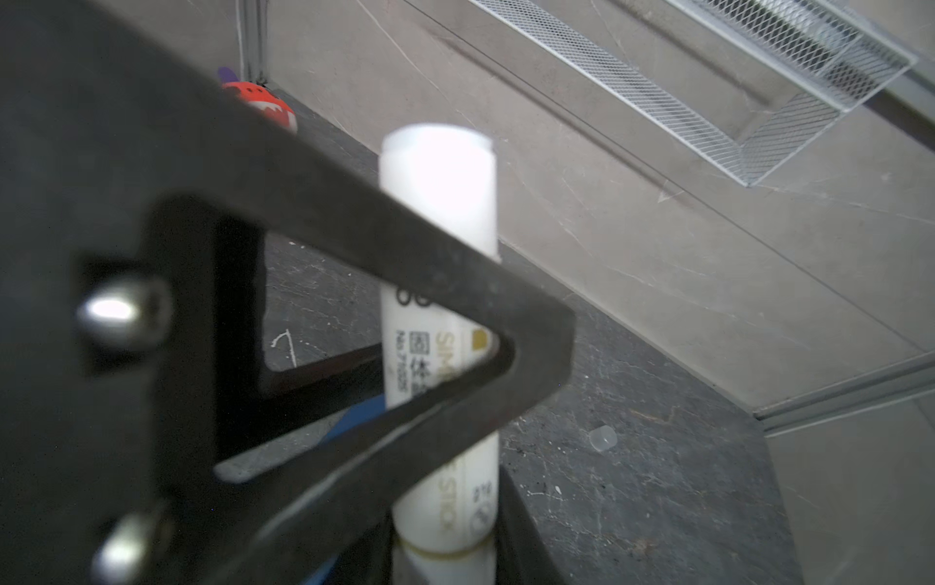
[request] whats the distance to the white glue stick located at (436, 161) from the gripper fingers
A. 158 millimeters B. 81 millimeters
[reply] B. 81 millimeters
